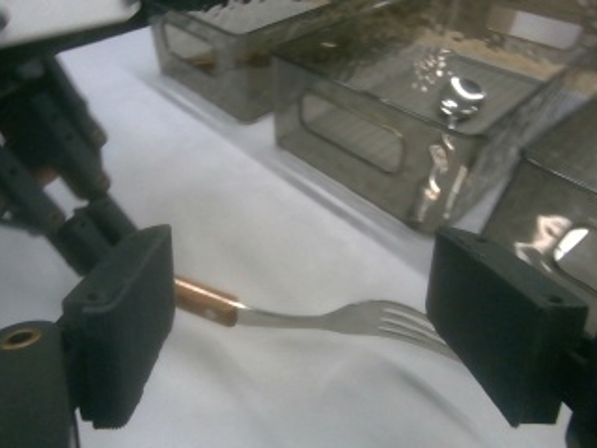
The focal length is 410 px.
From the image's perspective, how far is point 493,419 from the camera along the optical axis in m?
0.187

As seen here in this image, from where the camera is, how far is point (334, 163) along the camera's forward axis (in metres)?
0.287

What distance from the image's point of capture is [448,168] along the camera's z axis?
224 millimetres

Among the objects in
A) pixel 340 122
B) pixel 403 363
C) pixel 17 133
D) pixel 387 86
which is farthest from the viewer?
pixel 387 86

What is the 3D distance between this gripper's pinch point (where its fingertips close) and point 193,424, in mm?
116

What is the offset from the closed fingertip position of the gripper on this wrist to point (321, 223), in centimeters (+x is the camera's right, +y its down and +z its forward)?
(1.6, -0.7, 15.7)

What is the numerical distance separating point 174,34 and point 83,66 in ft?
0.468

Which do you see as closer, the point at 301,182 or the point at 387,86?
the point at 301,182

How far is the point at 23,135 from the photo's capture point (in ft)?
0.562

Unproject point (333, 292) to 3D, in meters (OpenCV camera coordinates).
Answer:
(0.019, 0.039, 0.232)

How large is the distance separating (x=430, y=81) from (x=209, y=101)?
0.214 metres

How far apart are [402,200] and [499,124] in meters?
0.068

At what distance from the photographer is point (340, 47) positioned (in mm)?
329

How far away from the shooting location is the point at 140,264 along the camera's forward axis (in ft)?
0.251

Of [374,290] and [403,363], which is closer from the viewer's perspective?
[403,363]

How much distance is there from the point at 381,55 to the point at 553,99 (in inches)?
6.23

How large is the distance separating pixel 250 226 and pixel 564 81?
0.723 feet

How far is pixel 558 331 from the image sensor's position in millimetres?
71

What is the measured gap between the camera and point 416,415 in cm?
18.7

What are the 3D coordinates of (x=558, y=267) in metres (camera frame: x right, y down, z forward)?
(0.123, 0.021, 0.203)

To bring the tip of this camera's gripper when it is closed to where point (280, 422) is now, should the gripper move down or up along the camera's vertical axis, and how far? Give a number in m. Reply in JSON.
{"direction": "down", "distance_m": 0.082}

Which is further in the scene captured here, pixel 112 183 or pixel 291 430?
pixel 112 183

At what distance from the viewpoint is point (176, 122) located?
352 millimetres

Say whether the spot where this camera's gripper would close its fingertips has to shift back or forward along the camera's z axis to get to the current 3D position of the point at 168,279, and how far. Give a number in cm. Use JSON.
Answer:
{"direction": "back", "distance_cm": 2.2}

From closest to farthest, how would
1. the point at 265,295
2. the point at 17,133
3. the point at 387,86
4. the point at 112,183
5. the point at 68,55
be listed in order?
the point at 17,133 < the point at 265,295 < the point at 112,183 < the point at 387,86 < the point at 68,55

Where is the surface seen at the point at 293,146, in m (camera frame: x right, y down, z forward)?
(-0.004, -0.059, 0.311)

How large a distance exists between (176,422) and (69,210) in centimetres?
17.2
